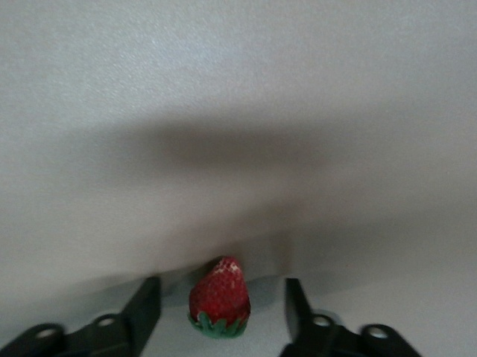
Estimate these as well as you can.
**Question:** Estimate how far from the lens the strawberry located at column 219, row 301 is. Round it.
**Answer:** 13 cm

